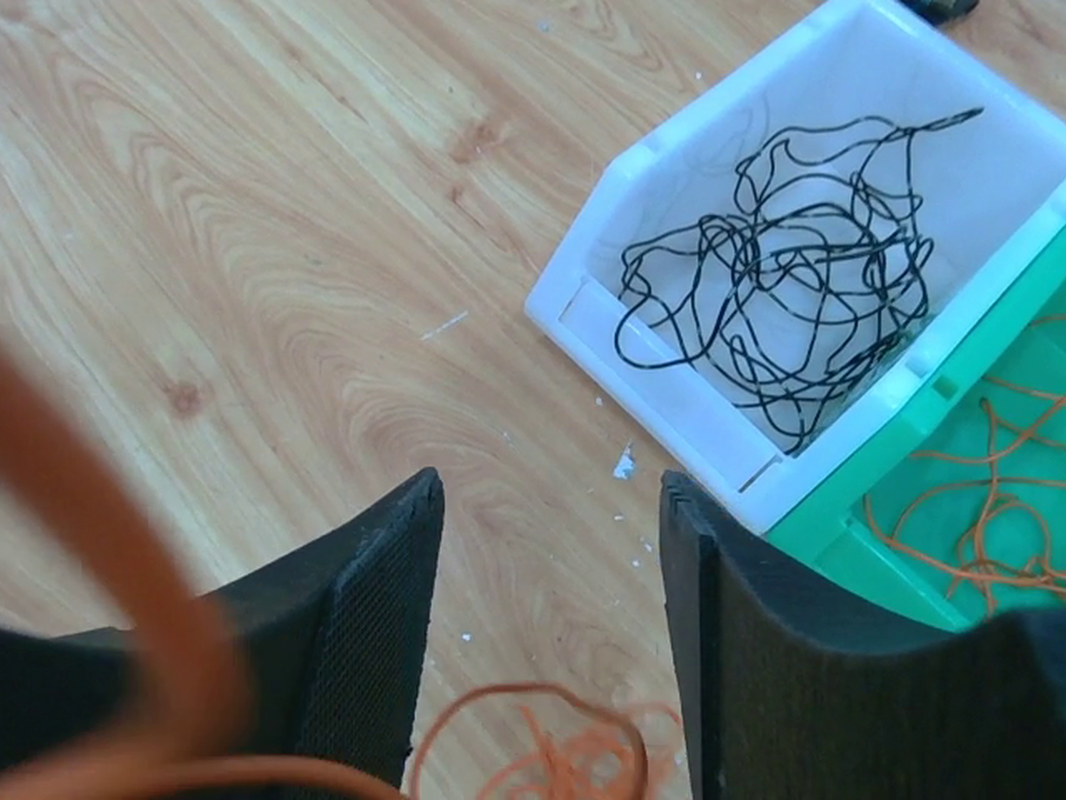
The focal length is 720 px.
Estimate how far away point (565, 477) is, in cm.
27.8
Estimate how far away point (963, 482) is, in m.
0.282
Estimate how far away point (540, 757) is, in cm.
24.1
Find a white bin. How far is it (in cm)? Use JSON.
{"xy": [1006, 170], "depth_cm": 27.0}
